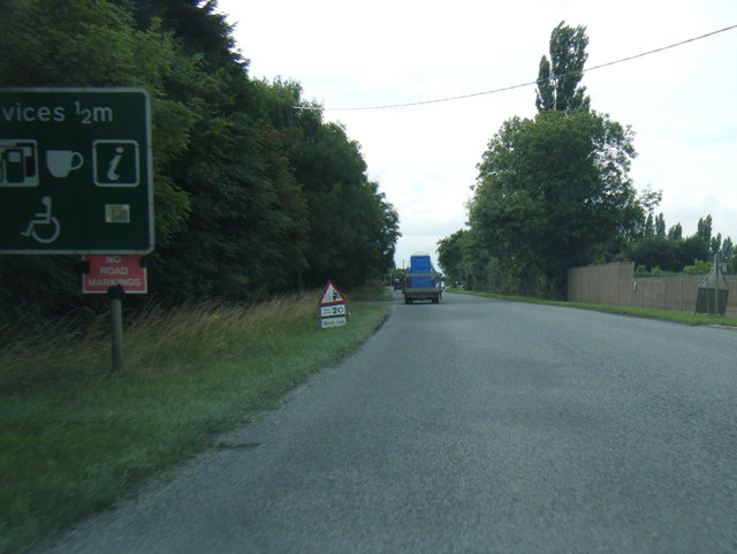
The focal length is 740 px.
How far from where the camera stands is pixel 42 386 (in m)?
9.20

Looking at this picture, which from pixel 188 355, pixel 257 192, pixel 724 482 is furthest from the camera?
pixel 257 192

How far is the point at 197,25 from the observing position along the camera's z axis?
91.7ft

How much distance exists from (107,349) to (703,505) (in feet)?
31.5

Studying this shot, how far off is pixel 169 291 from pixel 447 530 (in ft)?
56.8

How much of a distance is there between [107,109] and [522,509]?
7513 millimetres

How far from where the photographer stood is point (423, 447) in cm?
645

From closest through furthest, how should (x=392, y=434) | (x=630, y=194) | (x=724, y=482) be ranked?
1. (x=724, y=482)
2. (x=392, y=434)
3. (x=630, y=194)

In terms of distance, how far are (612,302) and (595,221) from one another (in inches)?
507

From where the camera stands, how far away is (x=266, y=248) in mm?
25703

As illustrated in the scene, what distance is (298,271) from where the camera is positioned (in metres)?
35.8

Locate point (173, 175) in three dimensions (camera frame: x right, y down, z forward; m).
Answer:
(-5.42, -2.81, 20.61)

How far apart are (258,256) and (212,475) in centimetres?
1997

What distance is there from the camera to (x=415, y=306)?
144 ft

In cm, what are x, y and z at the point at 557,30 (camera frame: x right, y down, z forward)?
(1442, -1876, 5653)

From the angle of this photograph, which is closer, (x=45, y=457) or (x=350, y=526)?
(x=350, y=526)

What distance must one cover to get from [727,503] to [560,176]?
52.4m

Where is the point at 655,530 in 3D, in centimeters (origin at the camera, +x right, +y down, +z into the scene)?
(164, 145, 425)

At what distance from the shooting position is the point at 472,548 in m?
4.00

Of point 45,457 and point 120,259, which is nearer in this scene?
point 45,457

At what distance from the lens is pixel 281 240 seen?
107ft

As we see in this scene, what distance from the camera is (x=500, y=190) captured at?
2235 inches

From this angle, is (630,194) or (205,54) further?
(630,194)
